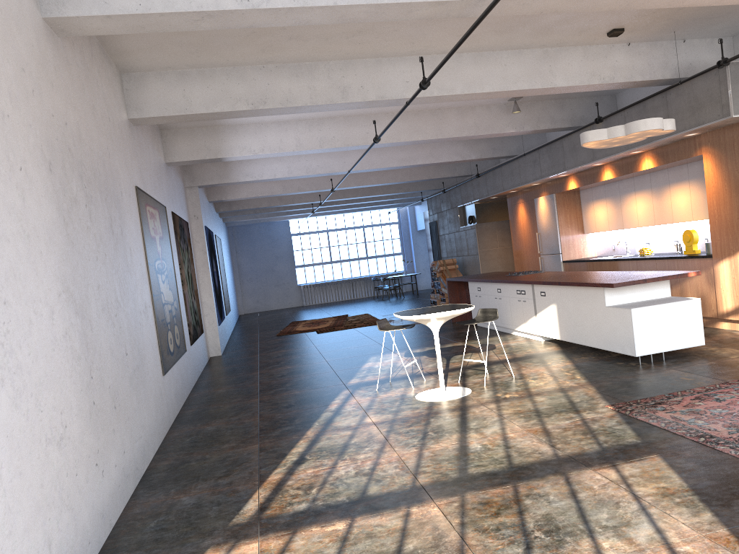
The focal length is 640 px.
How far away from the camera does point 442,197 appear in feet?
62.9

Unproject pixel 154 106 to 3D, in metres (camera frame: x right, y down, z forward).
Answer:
(-2.72, -2.07, 7.16)

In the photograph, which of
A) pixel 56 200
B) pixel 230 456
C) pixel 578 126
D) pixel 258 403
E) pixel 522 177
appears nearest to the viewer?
pixel 56 200

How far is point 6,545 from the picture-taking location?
2.69 m

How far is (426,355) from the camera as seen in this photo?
9.87 m

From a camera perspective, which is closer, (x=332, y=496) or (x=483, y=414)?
(x=332, y=496)

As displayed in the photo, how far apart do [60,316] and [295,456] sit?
7.70 ft

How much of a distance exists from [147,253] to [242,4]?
11.5 ft

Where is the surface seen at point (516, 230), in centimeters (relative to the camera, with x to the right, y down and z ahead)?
(287, -145, 1532)

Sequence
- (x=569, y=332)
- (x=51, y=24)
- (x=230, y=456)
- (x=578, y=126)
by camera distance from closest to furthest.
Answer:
(x=51, y=24) → (x=230, y=456) → (x=569, y=332) → (x=578, y=126)

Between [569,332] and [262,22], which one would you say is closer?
[262,22]

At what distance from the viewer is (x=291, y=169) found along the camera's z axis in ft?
43.3

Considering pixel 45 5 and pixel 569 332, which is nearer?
pixel 45 5

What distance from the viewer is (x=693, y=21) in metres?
7.80

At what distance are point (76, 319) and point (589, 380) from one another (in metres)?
5.01

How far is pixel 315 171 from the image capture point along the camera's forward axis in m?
13.3

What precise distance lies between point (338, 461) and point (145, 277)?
3187 mm

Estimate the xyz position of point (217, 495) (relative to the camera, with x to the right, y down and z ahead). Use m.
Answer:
(-1.32, 1.51, 4.71)

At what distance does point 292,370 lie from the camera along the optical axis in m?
10.0

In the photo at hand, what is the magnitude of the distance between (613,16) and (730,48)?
2560 millimetres

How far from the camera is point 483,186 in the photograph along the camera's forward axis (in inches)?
617

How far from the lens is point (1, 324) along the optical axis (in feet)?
9.68

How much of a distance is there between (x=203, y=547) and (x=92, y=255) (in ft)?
7.56
